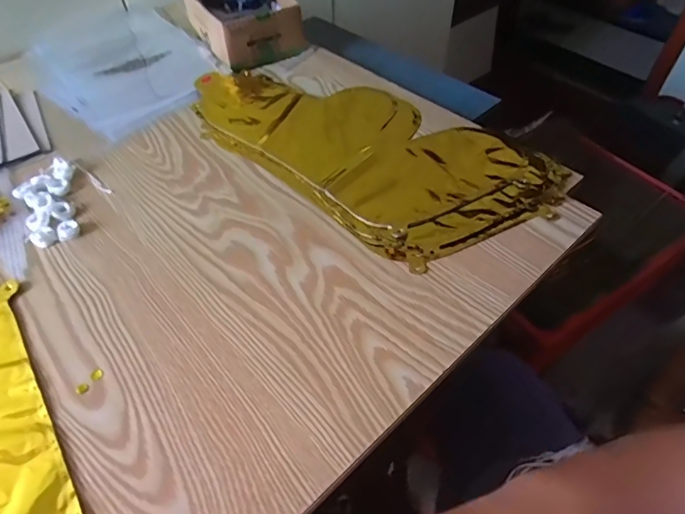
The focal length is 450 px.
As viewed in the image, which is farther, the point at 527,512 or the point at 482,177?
the point at 482,177

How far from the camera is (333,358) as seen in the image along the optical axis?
0.363 meters

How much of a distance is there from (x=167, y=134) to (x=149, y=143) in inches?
1.01

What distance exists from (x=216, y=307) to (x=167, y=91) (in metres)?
0.393

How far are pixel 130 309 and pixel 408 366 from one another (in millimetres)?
249

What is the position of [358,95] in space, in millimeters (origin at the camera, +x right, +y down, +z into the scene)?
(22, -222, 618)

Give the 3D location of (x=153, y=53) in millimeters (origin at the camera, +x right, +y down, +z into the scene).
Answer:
(-298, -320, 709)

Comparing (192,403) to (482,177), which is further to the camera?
(482,177)

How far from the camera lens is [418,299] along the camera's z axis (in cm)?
39.8

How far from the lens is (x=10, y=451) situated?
1.057ft

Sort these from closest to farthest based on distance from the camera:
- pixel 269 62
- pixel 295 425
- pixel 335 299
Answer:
pixel 295 425 < pixel 335 299 < pixel 269 62

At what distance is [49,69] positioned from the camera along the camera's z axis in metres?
0.686

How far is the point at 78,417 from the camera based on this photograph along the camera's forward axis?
339 millimetres

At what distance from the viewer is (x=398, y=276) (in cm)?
41.7

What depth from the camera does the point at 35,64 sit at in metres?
0.699

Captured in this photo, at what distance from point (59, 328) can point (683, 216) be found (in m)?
1.048

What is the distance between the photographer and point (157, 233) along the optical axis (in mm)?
463

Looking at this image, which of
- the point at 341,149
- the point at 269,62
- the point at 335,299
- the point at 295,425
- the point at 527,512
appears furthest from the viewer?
the point at 269,62

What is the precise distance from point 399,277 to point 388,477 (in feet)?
2.543

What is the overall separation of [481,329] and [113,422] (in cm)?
29.8

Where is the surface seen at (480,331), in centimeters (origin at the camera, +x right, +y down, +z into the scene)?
(11.5, 6.2, 37.5)

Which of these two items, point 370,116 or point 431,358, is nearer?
point 431,358

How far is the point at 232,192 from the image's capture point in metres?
0.500
